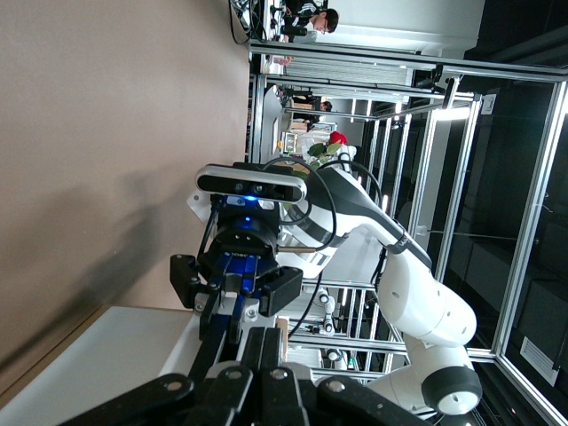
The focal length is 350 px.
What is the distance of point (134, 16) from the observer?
1.271 feet

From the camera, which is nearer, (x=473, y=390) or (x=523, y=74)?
(x=473, y=390)

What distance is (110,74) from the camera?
35.1cm

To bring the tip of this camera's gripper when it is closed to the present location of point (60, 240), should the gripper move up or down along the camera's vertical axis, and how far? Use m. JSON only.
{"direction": "up", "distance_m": 0.041}

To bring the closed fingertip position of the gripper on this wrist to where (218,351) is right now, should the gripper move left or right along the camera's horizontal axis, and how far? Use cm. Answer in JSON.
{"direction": "left", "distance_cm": 3.2}

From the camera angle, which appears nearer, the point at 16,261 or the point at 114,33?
the point at 16,261

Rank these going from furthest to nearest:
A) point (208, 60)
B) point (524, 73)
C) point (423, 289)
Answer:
point (524, 73), point (208, 60), point (423, 289)

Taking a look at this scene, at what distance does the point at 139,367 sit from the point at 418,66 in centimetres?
131.2

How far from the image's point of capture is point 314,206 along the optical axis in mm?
505

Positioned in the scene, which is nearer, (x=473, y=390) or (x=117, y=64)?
(x=117, y=64)

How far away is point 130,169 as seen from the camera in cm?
41.7

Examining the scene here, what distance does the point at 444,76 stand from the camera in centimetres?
126.9

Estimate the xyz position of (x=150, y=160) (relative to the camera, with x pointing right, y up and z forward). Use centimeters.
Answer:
(-18.7, 7.8, 47.1)

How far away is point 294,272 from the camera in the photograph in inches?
12.82

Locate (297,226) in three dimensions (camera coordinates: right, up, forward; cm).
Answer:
(1.6, -1.5, 51.8)

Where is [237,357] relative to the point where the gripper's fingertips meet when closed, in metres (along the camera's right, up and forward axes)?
(-0.024, -0.036, 0.075)

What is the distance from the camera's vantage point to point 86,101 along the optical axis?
0.32 m

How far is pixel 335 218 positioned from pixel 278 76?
1517 mm

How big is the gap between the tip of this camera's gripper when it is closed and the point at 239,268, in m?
0.14

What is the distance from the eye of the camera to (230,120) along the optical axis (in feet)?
3.35

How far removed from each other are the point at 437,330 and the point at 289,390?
0.52 metres

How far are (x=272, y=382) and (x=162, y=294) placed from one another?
0.50 m

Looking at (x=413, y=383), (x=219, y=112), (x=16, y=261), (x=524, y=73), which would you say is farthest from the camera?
(x=524, y=73)

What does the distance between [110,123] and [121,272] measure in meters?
0.18

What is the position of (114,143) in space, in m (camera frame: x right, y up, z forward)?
(-0.188, 0.080, 0.373)

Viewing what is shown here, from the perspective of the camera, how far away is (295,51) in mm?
1228

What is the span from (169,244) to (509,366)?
150.4 cm
